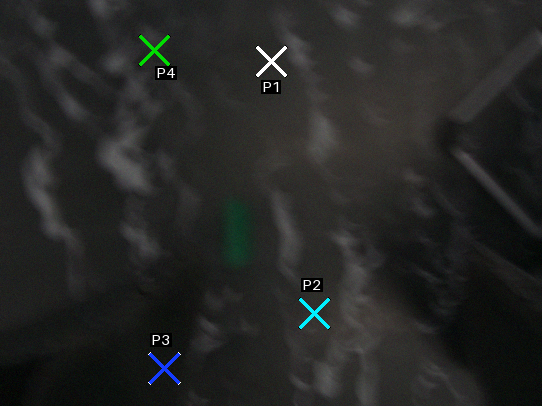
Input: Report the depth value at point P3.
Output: 0.119 m
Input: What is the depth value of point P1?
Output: 0.340 m
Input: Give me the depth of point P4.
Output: 0.340 m
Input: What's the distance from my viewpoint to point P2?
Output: 0.347 m
